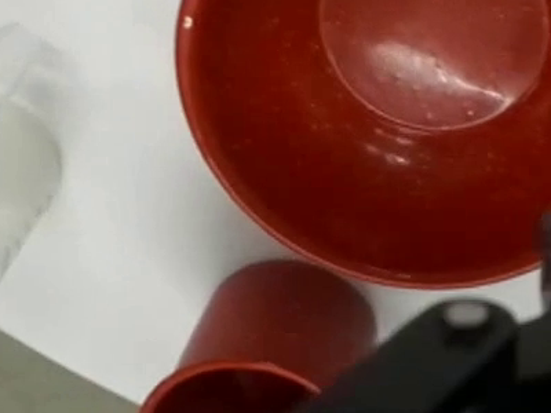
farther from lens, the surface at <204, 240> or the bowl at <433, 186> = the surface at <204, 240>
less depth (the surface at <222, 223> vs the surface at <3, 386>) = the surface at <222, 223>
the surface at <179, 121> range from camera = 45.5cm
